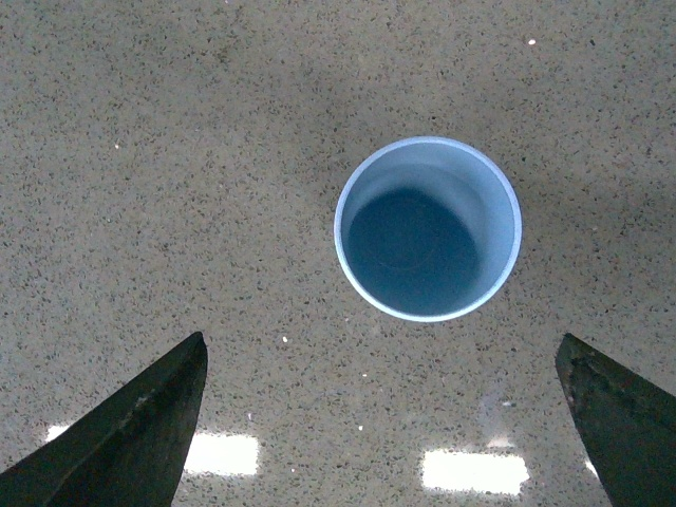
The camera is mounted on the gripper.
> the depth at the spot at pixel <202, 319>, in millimeters? No need to be exact. Answer in a sentence.
The depth is 283 mm.
> Straight-line distance, the spot at pixel <155, 321> to the spot at pixel <285, 116>, in millimeters? No need to be exact. Tell me briefly.
Looks like 163 mm.
> Depth to the spot at pixel <155, 321>, please. Use millimeters. No need to be exact. Answer in a sentence.
The depth is 284 mm.
> Camera-to-spot at pixel <283, 428> range, in millimeters? No need to be exact. Tell me briefly.
Around 281 mm.
> How far is the spot at pixel <285, 116> from where the picture was taken, in millimeters? No need to be exact. Tell me briefly.
282 mm or so.
